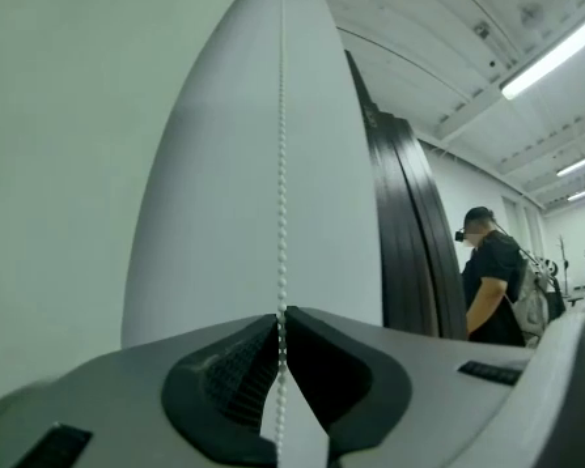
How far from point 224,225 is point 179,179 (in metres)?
0.060

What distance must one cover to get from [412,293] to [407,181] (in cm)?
27.8

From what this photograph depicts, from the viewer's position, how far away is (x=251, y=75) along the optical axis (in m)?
0.201

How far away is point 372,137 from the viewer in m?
0.316

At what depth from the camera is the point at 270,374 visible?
9.5 cm

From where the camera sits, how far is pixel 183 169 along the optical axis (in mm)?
160

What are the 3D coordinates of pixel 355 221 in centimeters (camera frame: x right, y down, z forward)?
(6.6, -1.2, 20.1)

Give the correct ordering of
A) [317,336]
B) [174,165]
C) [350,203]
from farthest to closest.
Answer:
1. [350,203]
2. [174,165]
3. [317,336]

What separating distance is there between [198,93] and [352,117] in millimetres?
196

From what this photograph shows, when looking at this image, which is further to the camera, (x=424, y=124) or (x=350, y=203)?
(x=424, y=124)

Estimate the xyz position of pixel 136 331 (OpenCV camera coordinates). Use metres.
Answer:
(-0.124, 0.082, 0.126)

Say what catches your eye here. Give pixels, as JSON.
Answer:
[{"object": "person", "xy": [496, 276]}, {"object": "bead chain", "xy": [280, 145]}]

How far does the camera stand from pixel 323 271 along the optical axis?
0.182m

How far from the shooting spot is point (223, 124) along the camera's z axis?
17.9 cm

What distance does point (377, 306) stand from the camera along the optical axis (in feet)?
0.624

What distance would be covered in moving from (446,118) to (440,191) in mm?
855

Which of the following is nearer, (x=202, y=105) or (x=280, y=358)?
(x=280, y=358)

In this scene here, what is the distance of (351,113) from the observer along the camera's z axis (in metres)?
0.233
